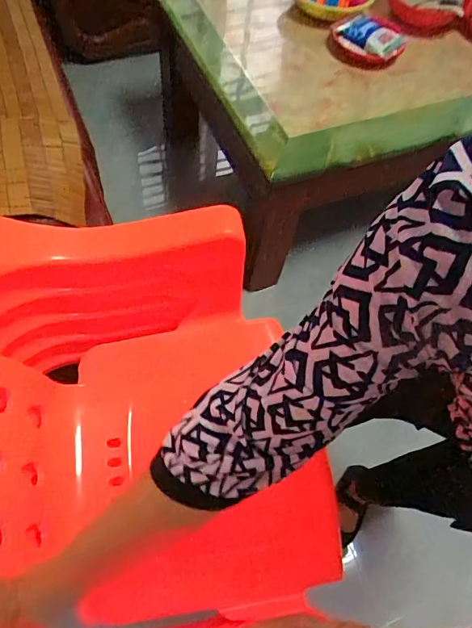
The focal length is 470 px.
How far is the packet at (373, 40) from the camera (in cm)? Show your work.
Opposite edges: (334, 28), (404, 45)
True span: about 19.1 cm
Span in pixels = sqrt((404 - 334)^2 + (45 - 28)^2) = 72 px
Distance from the camera = focal length * true span / span in pixels = 470 * 19.1 / 72 = 124.7 cm
